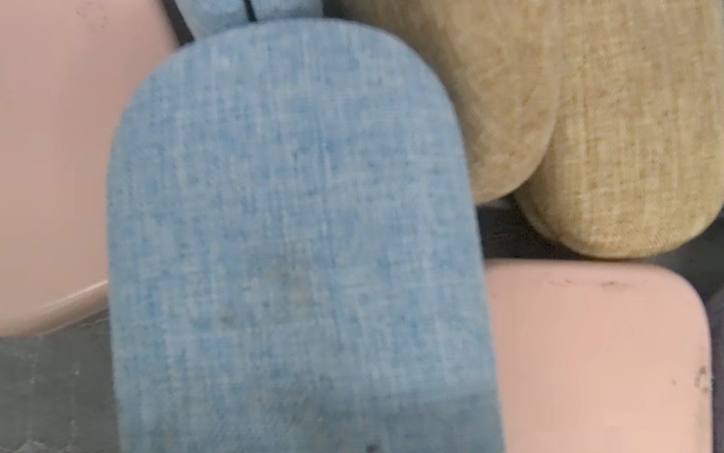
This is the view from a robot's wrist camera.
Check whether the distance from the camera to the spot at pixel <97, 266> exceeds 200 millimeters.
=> nope
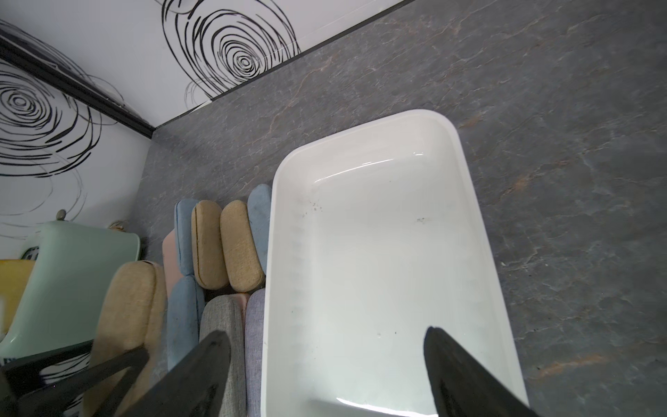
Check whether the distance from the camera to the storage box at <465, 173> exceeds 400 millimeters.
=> nope
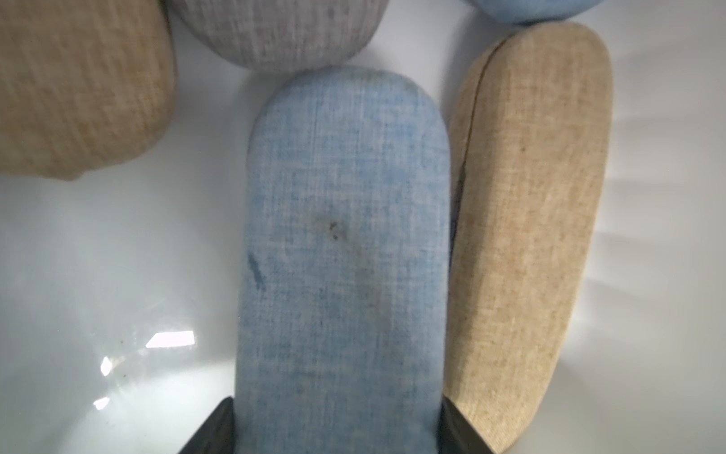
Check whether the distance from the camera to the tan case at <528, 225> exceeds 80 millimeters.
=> yep
